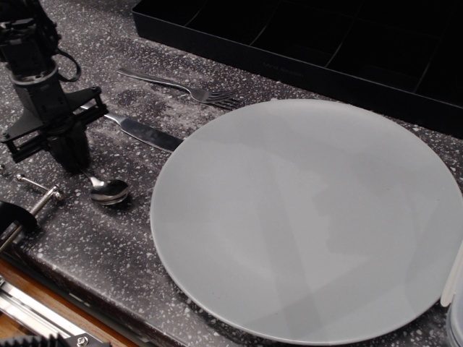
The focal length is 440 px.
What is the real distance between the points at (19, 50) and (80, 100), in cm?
8.0
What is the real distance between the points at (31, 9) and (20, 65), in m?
0.051
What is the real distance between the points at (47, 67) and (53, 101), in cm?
3.4
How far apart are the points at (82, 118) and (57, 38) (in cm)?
8.0
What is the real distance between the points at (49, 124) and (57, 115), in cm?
1.1
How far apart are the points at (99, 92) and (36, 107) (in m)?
0.064
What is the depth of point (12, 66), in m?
0.358
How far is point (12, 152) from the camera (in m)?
0.401
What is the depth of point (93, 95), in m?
0.424
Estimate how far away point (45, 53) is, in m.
0.367
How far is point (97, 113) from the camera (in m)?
0.441
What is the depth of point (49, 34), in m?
0.362
